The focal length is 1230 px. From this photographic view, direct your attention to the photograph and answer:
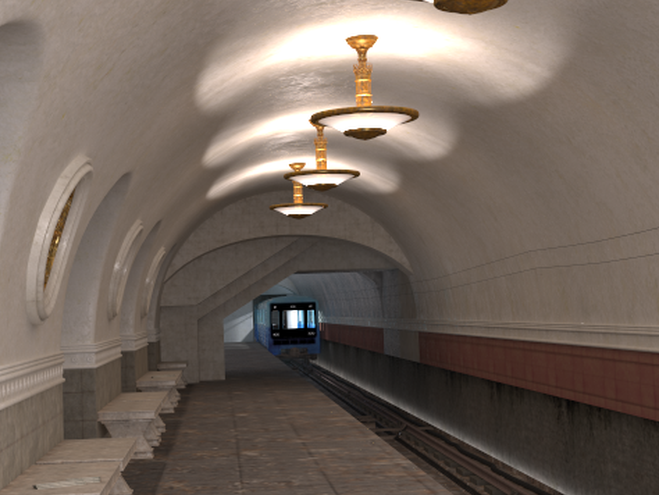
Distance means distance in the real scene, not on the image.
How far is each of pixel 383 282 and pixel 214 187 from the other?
12.5 meters

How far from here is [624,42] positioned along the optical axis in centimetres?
942

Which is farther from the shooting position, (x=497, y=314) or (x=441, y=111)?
(x=497, y=314)

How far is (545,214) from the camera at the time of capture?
48.6 ft

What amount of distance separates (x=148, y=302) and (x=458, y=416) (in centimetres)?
630

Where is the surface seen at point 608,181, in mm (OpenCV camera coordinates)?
(2739, -652, 12195)

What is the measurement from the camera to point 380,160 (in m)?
19.2

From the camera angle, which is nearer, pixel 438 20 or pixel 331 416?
pixel 438 20

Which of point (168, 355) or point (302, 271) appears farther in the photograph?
point (302, 271)

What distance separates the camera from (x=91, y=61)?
7.10 m

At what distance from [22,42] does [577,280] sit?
9.82 m

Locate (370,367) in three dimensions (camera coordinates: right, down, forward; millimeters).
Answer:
(1198, 3529, 36372)

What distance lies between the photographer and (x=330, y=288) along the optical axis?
1777 inches

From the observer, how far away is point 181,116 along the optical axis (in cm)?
1162

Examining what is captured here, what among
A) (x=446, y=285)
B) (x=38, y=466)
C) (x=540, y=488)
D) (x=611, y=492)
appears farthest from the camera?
(x=446, y=285)

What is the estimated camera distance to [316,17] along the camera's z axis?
10.3 metres

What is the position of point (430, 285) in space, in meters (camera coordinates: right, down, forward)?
(1.99, 0.75, 24.45)

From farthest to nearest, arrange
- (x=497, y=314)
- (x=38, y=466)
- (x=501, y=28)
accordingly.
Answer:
(x=497, y=314)
(x=501, y=28)
(x=38, y=466)

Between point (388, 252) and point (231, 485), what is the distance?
15.4 m

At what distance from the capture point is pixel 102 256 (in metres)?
12.8

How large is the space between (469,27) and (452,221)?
30.0 feet

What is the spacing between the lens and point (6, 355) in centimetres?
757

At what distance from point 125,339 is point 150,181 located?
19.4ft
